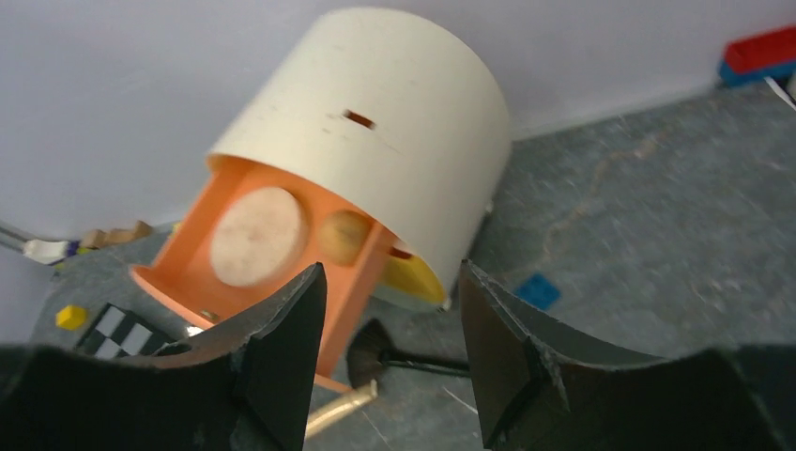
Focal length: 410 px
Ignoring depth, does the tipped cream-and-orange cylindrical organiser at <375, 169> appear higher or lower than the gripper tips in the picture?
In the picture, the tipped cream-and-orange cylindrical organiser at <375, 169> appears higher than the gripper tips.
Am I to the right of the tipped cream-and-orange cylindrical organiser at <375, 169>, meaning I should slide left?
yes
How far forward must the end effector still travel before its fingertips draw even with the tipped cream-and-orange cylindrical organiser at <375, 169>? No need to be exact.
In the pointing direction, the distance still to close between the jaws and the tipped cream-and-orange cylindrical organiser at <375, 169> is 12 cm.
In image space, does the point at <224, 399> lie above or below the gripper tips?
In the 2D image, the point at <224, 399> is below the gripper tips.
